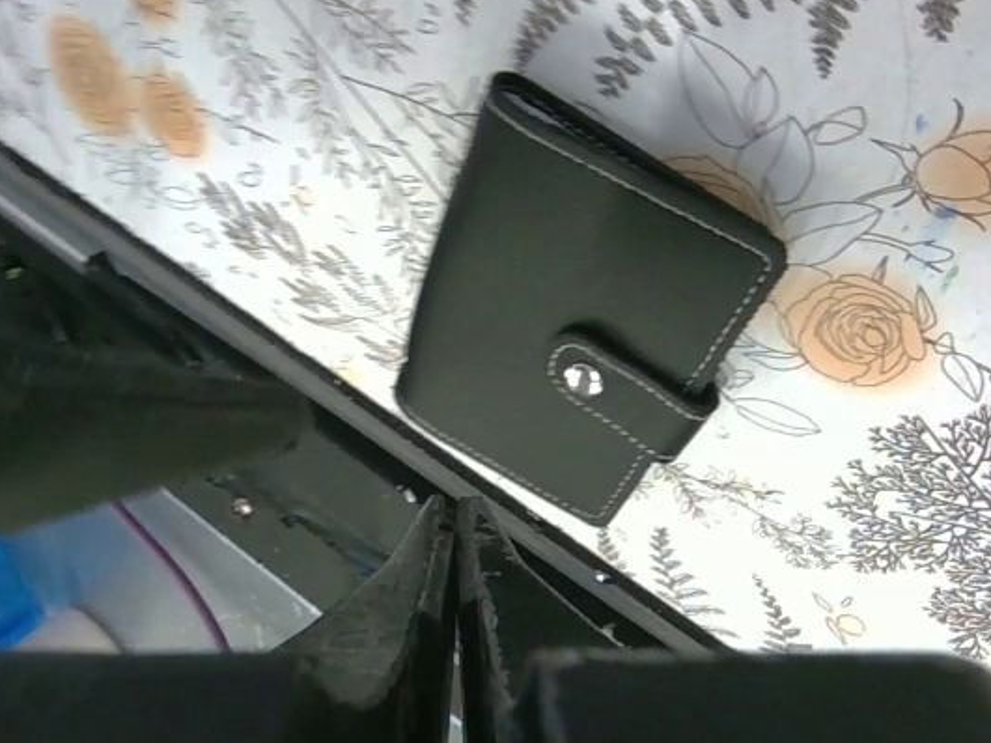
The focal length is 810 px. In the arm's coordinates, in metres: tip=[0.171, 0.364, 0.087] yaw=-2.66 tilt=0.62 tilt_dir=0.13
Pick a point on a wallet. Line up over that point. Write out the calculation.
Wallet: at (603, 273)
Going straight down, the gripper lands at: (613, 347)
Gap right in the image ~ -0.005 m
Gap up in the image ~ 0.018 m
Image right, in the arm's axes = (cos(yaw), sin(yaw)) = (cos(-2.66), sin(-2.66)) = (-0.886, -0.463)
Image up, in the arm's axes = (-sin(yaw), cos(yaw)) = (0.463, -0.886)
Move = gap right * image right + gap up * image up = -0.005 * (-0.886, -0.463) + 0.018 * (0.463, -0.886) = (0.013, -0.014) m
Goal = tip + move = (0.171, 0.364) + (0.013, -0.014) = (0.184, 0.350) m
Distance to move = sqrt(0.013**2 + (-0.014)**2) = 0.019 m
Lined up to begin with (within 0.02 m)? 0.019 < 0.02, so yes
